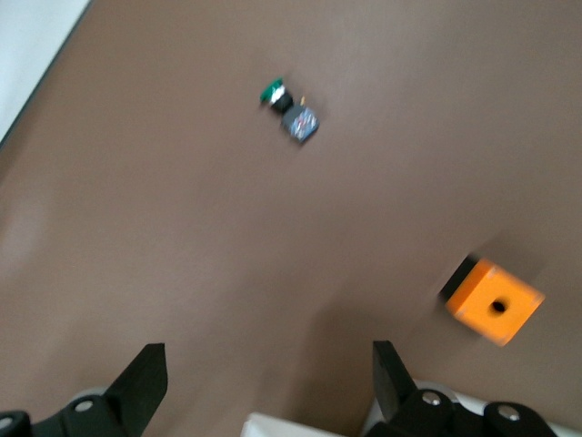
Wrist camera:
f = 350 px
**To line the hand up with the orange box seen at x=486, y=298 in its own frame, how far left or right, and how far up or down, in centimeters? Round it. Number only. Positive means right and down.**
25, 7

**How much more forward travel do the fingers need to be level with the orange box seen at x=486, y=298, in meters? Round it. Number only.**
0.26

